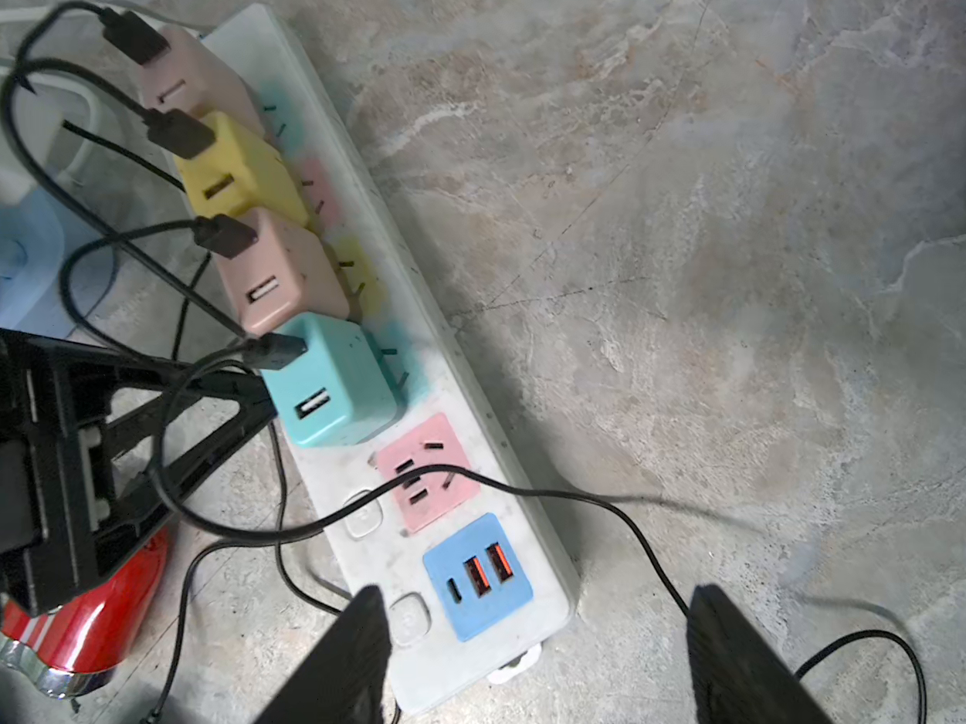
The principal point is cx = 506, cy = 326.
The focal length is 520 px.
Query: Estimate the pink adapter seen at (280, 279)'s position minus the fingertip point, component-wise along the camera axes x right, y down, z forward, in millimetres.
Result: (-87, -64, 87)
Query: Give the position of the white power strip in the camera frame (x right, y down, z forward), in millimetres.
Result: (-33, 122, 198)
